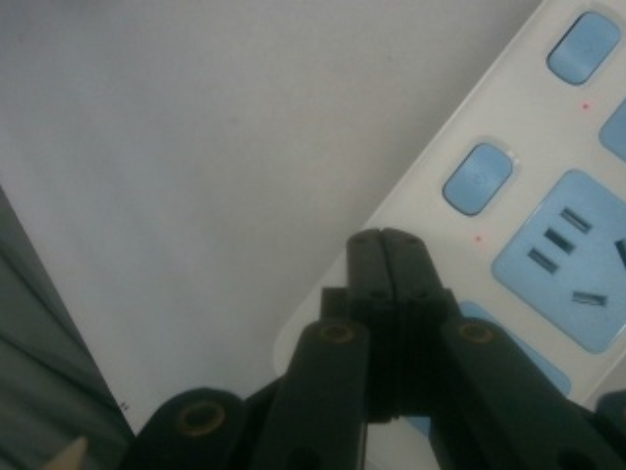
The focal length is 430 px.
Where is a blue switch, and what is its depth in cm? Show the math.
Location: (589, 40)
Opposite edges: (566, 33), (601, 62)
Apparent size = sqrt((601 - 566)**2 + (62 - 33)**2) = 45 px
Physical size ~ 1.1 cm
Depth = focal length * physical size / apparent size = 430 * 1.1 / 45 = 10.5 cm
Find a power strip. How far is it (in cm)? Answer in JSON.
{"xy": [576, 190], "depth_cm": 10.5}
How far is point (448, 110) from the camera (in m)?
0.14
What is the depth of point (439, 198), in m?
0.11
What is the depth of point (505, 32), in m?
0.14
